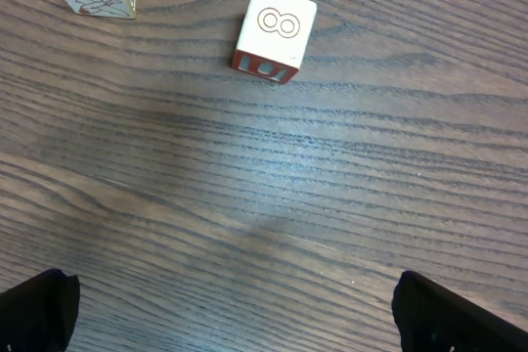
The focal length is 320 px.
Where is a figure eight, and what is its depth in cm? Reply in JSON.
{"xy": [274, 36], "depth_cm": 13.9}
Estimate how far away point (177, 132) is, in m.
0.169
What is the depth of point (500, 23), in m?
0.176
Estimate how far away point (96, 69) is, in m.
0.166
